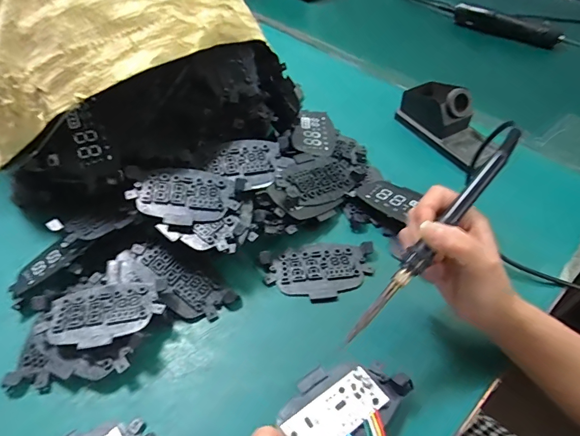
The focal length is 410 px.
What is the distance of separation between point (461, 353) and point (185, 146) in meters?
0.360

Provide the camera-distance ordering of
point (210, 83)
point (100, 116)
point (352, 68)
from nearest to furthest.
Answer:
1. point (100, 116)
2. point (210, 83)
3. point (352, 68)

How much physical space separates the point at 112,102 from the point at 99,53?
72 millimetres

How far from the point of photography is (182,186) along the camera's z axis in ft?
1.415

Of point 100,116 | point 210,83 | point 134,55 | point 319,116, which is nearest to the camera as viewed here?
point 134,55

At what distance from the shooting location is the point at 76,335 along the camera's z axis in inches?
14.24

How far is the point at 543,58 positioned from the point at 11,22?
82.1 centimetres

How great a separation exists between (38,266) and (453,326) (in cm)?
42.6

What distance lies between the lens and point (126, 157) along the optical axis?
444mm

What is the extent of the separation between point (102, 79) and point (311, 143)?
26.7cm

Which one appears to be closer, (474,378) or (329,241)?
(474,378)

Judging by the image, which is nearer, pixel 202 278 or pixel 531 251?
pixel 202 278

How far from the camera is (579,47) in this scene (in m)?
0.722

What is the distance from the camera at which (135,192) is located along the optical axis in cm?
42.0

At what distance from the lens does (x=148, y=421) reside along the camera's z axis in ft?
1.125

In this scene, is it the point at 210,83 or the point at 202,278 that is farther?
the point at 210,83

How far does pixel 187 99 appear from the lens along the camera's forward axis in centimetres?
48.4

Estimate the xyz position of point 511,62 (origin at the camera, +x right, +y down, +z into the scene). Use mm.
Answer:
(418, -293, 770)

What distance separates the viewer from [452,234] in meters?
0.302

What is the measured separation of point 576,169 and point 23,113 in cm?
65.5

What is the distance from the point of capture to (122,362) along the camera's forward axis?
0.357m

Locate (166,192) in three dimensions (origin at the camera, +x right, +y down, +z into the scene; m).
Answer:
(-0.129, -0.026, 0.425)

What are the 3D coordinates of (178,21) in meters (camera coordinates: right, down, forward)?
(-0.115, -0.204, 0.424)
